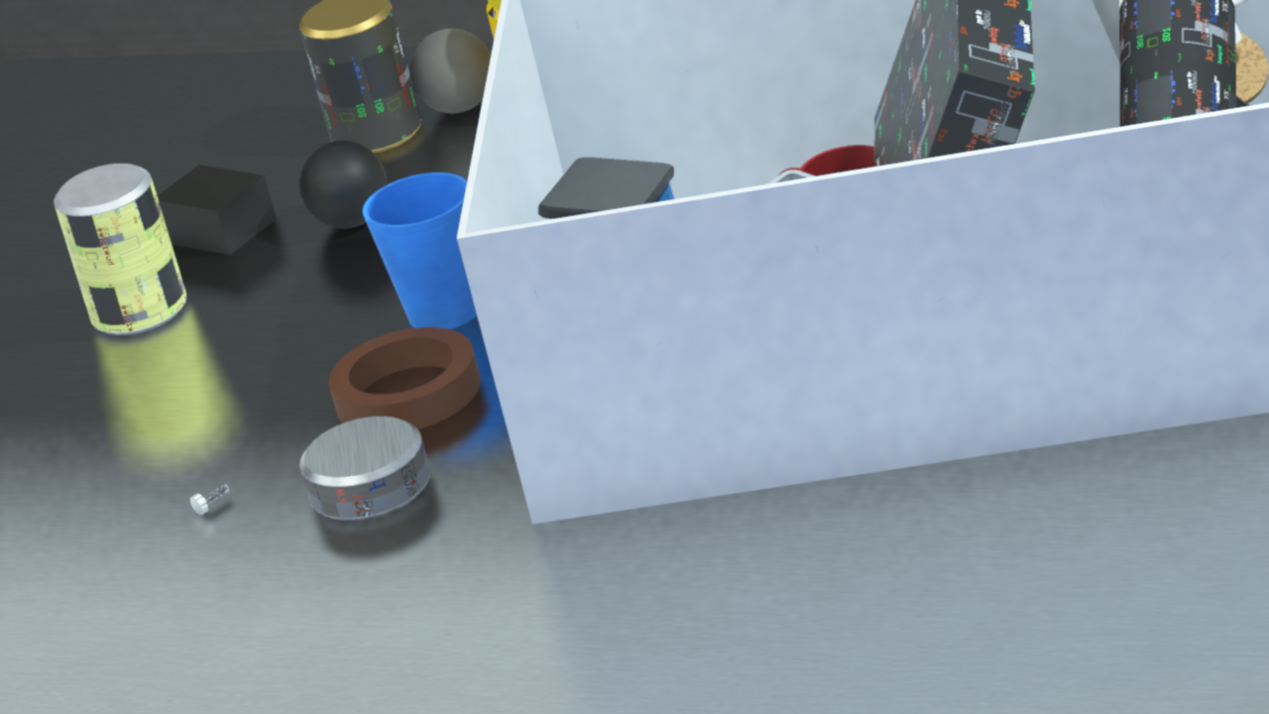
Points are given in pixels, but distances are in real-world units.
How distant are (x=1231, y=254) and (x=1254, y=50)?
13.44 inches

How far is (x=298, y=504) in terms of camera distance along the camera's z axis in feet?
9.985

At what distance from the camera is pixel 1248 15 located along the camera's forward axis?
317.3 cm

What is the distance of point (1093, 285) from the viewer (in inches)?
111.81

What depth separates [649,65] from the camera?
3.220 m

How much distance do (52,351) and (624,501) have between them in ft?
1.896

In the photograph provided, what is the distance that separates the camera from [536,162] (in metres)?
3.164

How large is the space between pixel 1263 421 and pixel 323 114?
93.5 centimetres

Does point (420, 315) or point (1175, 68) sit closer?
point (1175, 68)

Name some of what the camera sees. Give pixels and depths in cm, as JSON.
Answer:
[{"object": "can", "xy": [365, 468], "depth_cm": 299.5}, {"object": "cup", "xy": [423, 247], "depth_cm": 317.1}]

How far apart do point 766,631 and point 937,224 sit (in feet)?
0.923

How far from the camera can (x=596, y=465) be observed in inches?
115.32

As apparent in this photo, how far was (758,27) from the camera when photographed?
320.0cm

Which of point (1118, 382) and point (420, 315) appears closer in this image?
point (1118, 382)

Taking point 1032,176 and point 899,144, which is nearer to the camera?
point 1032,176

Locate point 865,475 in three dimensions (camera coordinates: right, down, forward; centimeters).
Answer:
(15.1, 7.8, 291.9)

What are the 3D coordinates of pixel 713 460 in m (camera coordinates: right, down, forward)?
(0.052, 0.068, 2.922)

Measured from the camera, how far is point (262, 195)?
3412 millimetres
